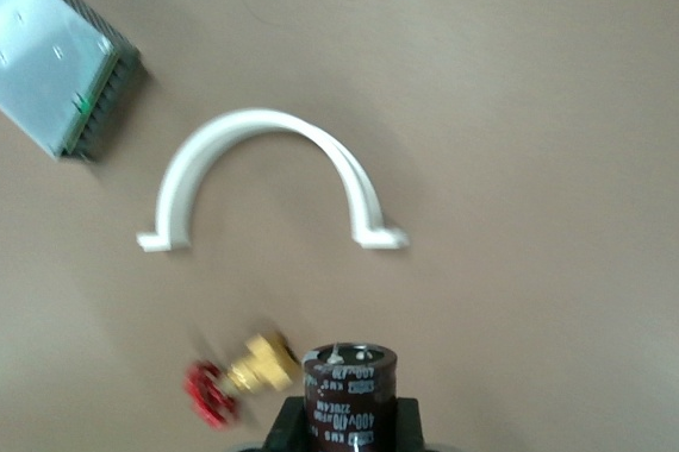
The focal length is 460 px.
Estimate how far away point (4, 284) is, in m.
0.417
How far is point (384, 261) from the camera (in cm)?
32.0
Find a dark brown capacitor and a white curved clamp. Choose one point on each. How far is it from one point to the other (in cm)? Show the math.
Dark brown capacitor: at (349, 378), depth ≈ 13.5 cm
White curved clamp: at (230, 129), depth ≈ 31.9 cm
Offset in the image plane ≈ 15.9 cm
Depth offset = 31.9 − 13.5 = 18.4 cm
Total distance = √(offset in the image plane² + depth offset²) = √(15.9² + 18.4²) = 24.3 cm
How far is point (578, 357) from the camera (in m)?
0.294
